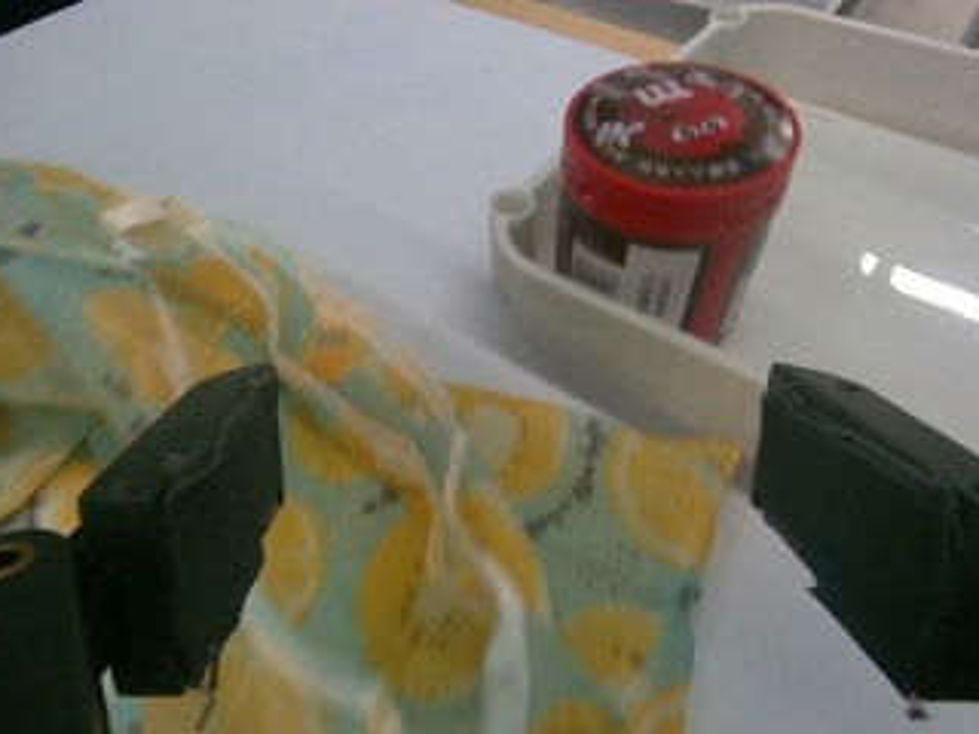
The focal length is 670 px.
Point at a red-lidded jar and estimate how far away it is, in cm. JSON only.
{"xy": [680, 148], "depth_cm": 17.4}
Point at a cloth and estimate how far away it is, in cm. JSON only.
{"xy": [472, 600], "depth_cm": 15.2}
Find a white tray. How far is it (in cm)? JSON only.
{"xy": [928, 292], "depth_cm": 24.0}
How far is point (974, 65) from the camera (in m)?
0.265
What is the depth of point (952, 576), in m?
0.064
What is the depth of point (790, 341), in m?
0.230
